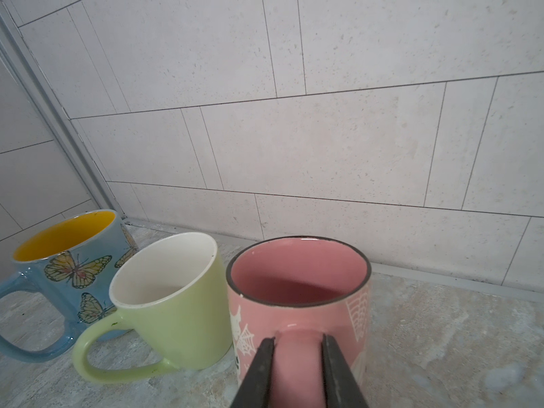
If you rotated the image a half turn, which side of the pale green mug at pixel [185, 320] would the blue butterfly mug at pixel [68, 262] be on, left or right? Right.
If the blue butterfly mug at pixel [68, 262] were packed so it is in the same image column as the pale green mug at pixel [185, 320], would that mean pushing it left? No.
